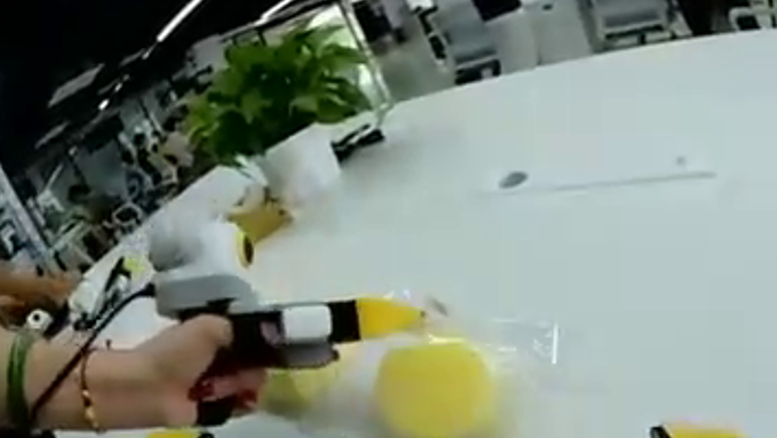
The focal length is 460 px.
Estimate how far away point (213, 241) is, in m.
0.293
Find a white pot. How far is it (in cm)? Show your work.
Position in the image: (300, 169)
Endpoints: (269, 185), (331, 152)
Apparent size = √((331 - 269)² + (185 - 152)²) = 70 px
Real size ≈ 13.4 cm
Distance from the camera = focal length · real size / apparent size = 460 · 13.4 / 70 = 88.1 cm
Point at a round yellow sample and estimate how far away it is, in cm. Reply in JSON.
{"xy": [436, 388], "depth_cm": 28.6}
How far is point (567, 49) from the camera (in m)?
2.991
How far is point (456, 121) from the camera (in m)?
0.923
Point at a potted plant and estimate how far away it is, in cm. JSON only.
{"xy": [265, 108], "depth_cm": 73.2}
